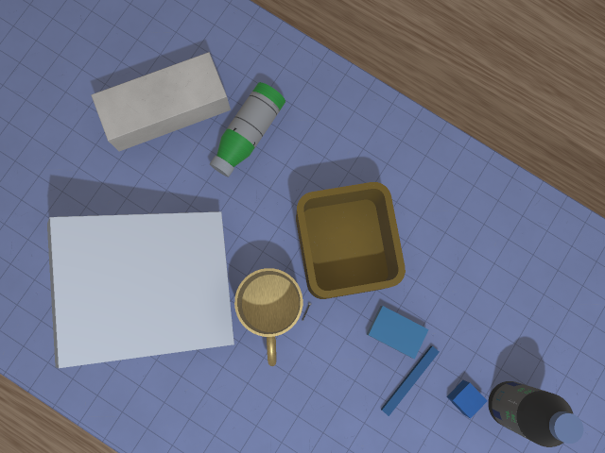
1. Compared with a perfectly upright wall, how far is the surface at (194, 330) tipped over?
about 65 deg
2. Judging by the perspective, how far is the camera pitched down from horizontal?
about 82 deg
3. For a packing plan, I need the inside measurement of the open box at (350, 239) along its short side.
about 99 millimeters
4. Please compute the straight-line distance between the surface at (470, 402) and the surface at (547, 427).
about 125 millimeters
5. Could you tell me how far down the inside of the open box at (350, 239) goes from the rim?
about 74 millimeters
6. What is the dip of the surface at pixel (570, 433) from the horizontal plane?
about 0 deg
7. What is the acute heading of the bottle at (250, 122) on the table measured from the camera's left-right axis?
about 57 deg
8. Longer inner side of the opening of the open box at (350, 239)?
about 112 millimeters
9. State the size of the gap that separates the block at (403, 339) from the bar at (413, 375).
about 10 millimeters
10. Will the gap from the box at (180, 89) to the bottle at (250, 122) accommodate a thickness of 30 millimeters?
no
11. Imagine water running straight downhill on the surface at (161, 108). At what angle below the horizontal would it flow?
about 0 deg
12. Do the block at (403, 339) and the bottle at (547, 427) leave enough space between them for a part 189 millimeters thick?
no
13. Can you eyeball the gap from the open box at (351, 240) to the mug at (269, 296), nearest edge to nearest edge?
about 12 millimeters
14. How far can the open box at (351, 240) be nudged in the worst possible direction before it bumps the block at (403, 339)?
about 21 millimeters
